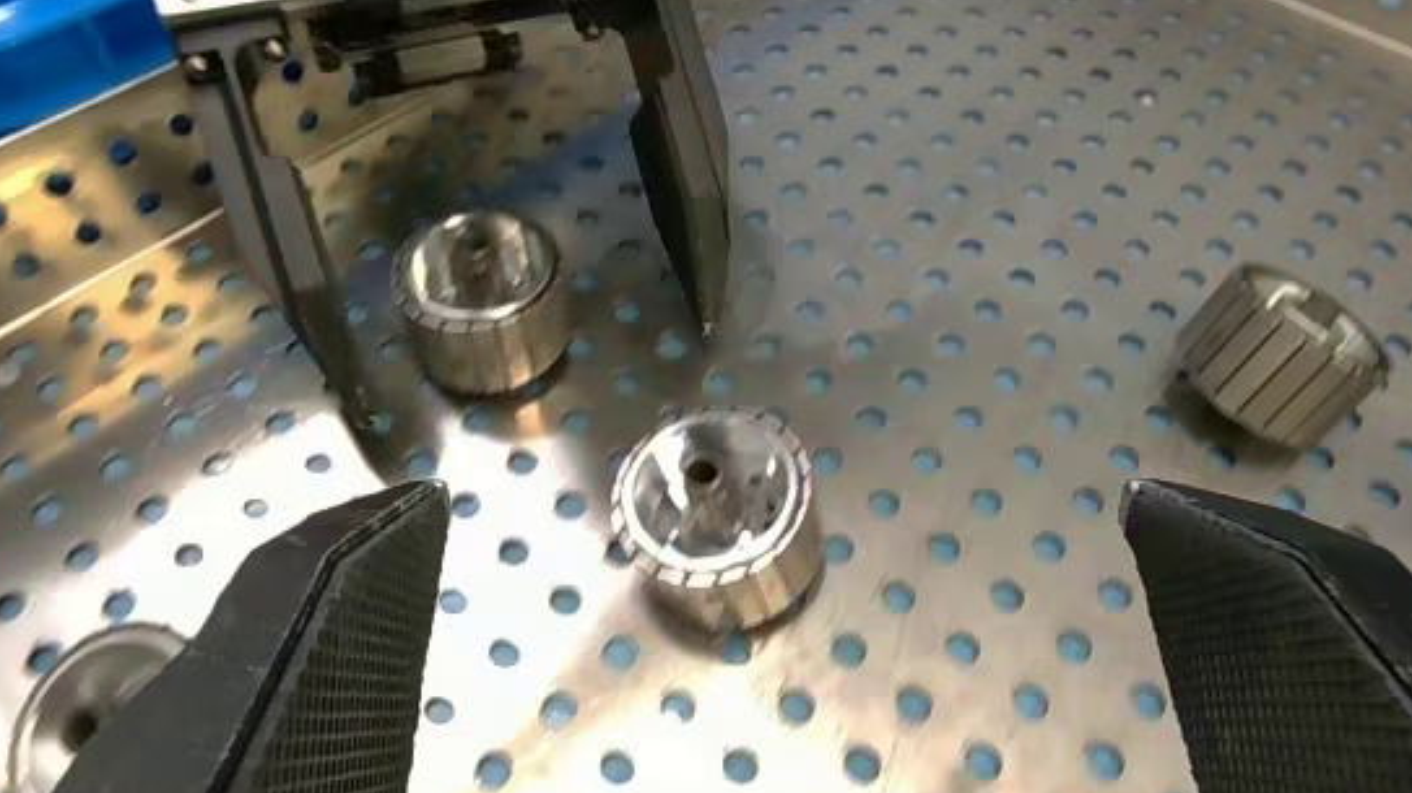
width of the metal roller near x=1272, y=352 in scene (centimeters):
3.4
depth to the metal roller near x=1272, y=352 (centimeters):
20.2
